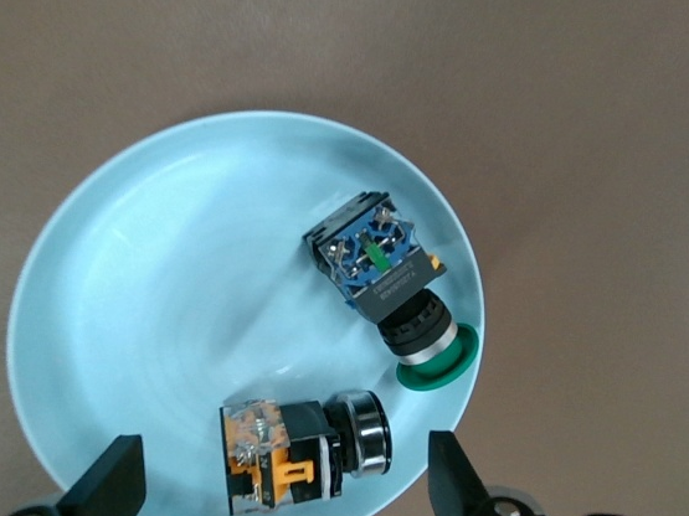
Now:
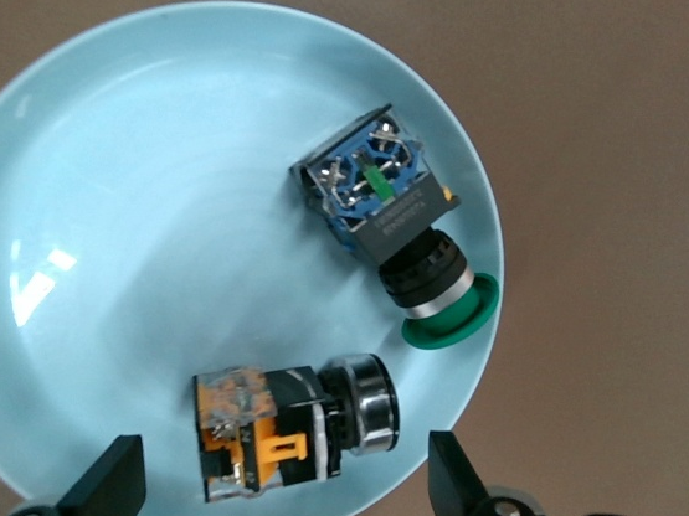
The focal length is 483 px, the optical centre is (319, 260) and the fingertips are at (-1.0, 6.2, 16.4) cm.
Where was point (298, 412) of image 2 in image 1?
[307, 444]
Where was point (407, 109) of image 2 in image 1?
[403, 189]
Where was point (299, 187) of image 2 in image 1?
[311, 254]
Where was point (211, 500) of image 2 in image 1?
[234, 514]
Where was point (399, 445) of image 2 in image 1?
[391, 470]
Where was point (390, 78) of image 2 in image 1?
[389, 164]
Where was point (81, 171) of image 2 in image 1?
[131, 241]
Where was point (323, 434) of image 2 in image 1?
[327, 462]
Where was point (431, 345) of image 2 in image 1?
[420, 387]
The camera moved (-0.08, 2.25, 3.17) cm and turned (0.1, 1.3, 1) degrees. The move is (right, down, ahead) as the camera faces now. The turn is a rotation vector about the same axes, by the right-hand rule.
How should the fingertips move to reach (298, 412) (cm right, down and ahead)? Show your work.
Same point in image 1: (307, 444)
Lens distortion: small
With the camera's turn undone = (307, 444) rotated by (-0.1, -1.3, -1) degrees = (299, 445)
Disparity in y = 445 - 412 = 33 px
Pixels from centre = 445 - 260 = 185 px
Depth = (focal length × move down - pixels from centre × move ahead) / disparity = (483 × 2.25 - 185 × 3.17) / 33 = (1086.75 - 586.45) / 33 = 500.3 / 33 = 15.2 cm
Right of the camera = (x - centre x) × depth / focal length = (298 - 319) × 15.2 / 483 = -0.7 cm
Down from the camera = (y - centre y) × depth / focal length = (412 - 260) × 15.2 / 483 = 4.8 cm
Offset = (right, down, depth) - fingertips = (-0.7, 4.8, 15.2) - (-1.0, 6.2, 16.4) = (0.3, -1.4, -1.2) cm
Is that point where the fingertips would close? maybe
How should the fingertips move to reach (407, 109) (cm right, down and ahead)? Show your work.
Same point in image 1: (403, 189)
Lens distortion: small
With the camera's turn undone = (403, 189) rotated by (-0.1, -1.3, -1) degrees = (390, 189)
Disparity in y = 189 - 109 = 80 px
Pixels from centre = 189 - 260 = -71 px
Depth = (focal length × move down - pixels from centre × move ahead) / disparity = (483 × 2.25 - (-71) × 3.17) / 80 = (1086.75 - (-225.07)) / 80 = 1311.82 / 80 = 16.4 cm
Right of the camera = (x - centre x) × depth / focal length = (407 - 319) × 16.4 / 483 = 3.0 cm
Down from the camera = (y - centre y) × depth / focal length = (109 - 260) × 16.4 / 483 = -5.1 cm
Offset = (right, down, depth) - fingertips = (3.0, -5.1, 16.4) - (-1.0, 6.2, 16.4) = (4.0, -11.3, 0.0) cm
Is that point where the fingertips would close? no
